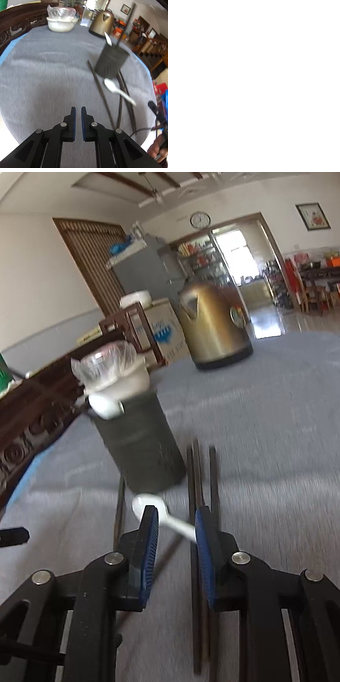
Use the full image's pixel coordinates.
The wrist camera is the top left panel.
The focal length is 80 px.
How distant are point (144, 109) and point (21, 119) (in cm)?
39.7

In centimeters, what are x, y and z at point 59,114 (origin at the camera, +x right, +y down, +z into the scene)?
(-5.0, 6.2, 15.0)

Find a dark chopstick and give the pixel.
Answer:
(127,24)

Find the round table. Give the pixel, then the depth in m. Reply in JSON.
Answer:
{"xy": [41, 67], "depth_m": 0.199}

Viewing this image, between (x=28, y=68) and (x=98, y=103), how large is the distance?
21.4cm

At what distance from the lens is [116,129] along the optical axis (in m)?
0.067

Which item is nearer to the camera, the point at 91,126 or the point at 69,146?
the point at 91,126

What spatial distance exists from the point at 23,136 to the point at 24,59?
0.740ft

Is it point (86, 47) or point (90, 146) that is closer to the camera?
point (90, 146)

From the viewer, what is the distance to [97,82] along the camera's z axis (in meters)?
0.226

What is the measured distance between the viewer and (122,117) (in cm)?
19.2

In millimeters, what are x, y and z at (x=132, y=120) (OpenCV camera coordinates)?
(154, 108, 196)

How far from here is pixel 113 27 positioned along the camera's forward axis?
315.8 cm

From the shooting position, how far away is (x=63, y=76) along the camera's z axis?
0.205m

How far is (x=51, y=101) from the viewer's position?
0.525ft

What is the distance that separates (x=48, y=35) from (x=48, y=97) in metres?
0.321

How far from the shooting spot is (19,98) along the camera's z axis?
0.442ft

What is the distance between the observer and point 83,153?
117 mm

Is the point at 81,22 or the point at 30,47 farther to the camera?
the point at 81,22
